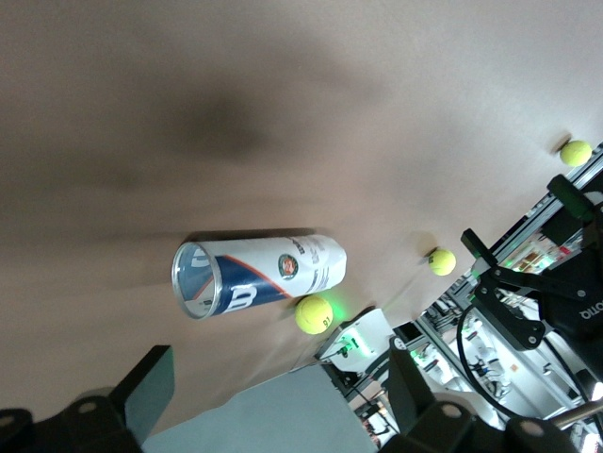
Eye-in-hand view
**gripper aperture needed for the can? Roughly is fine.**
64 mm

